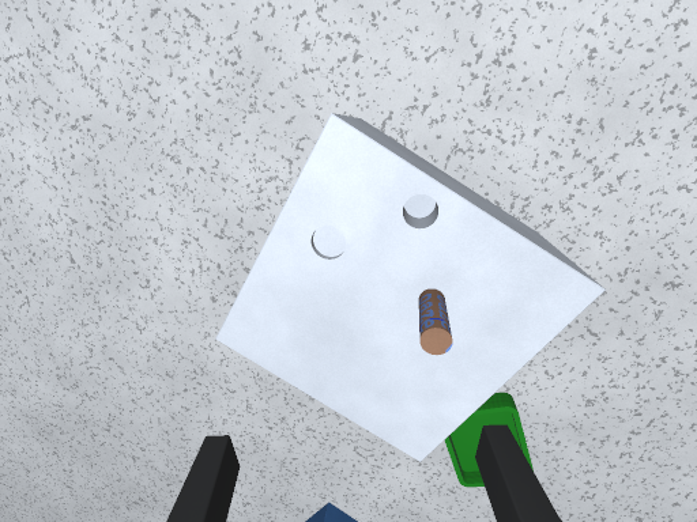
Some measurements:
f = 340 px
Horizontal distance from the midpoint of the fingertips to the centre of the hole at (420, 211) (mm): 53 mm
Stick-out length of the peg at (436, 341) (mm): 30 mm
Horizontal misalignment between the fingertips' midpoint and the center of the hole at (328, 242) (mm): 43 mm
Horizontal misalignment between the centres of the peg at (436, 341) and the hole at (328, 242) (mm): 48 mm
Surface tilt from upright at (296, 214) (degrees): 90°
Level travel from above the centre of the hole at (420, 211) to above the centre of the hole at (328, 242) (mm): 39 mm
